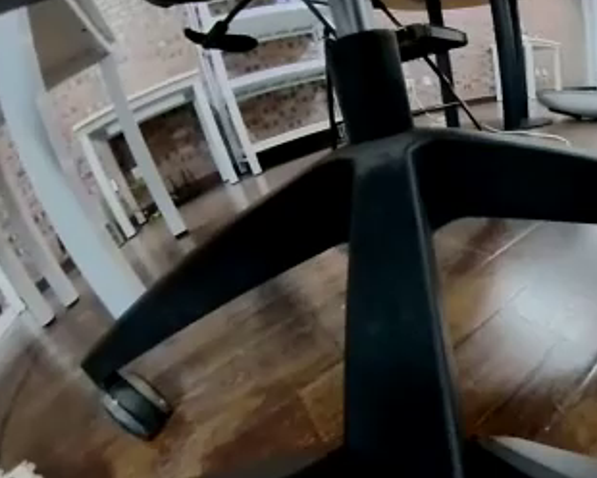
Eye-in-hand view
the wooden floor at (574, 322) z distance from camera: 0.158 m
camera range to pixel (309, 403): 0.225 m
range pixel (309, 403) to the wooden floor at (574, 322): 0.242 m
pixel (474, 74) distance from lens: 2.845 m
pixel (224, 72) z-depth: 1.854 m
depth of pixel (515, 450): 0.054 m
